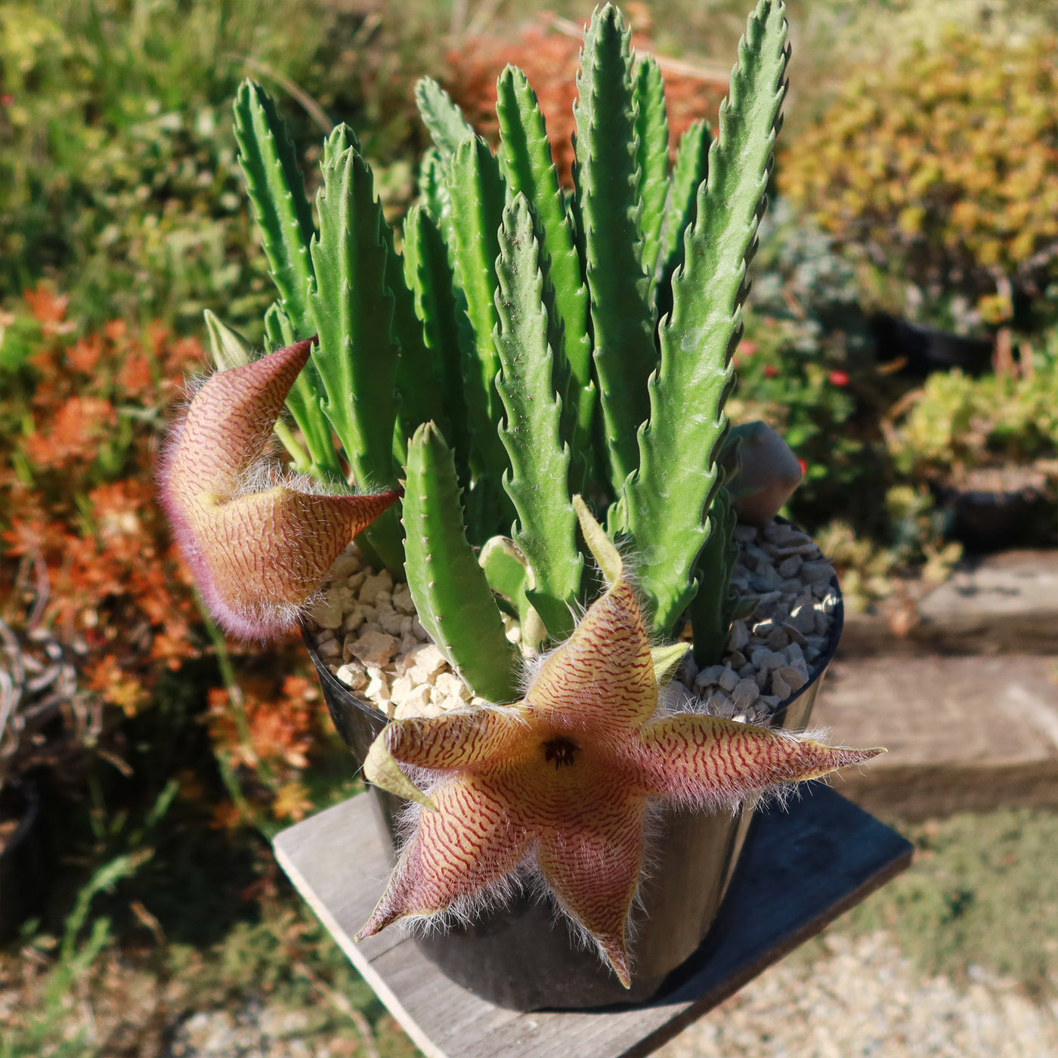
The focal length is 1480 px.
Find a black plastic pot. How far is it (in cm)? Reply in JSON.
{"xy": [536, 928], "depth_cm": 47.1}
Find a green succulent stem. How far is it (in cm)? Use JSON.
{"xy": [533, 426], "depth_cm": 41.8}
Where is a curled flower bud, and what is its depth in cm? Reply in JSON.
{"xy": [245, 513], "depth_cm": 42.0}
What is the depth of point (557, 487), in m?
0.422
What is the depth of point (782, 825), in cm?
59.7
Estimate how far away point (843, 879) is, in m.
0.561
